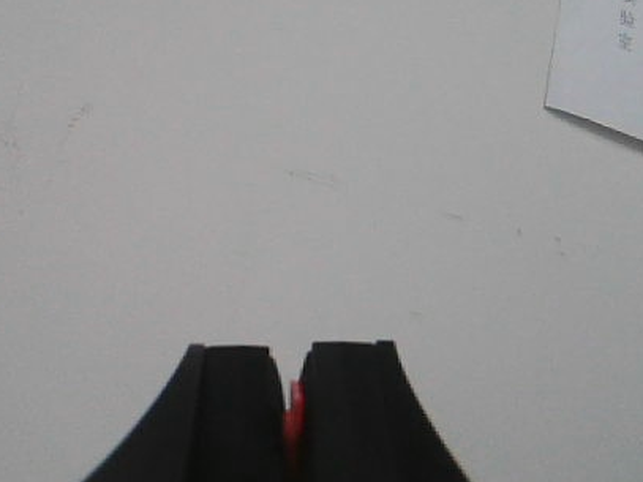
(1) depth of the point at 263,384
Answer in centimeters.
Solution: 10.4
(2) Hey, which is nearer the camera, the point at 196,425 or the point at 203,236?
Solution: point at 196,425
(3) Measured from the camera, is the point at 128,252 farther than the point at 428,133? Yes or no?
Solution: No
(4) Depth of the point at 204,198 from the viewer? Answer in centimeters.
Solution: 76.7
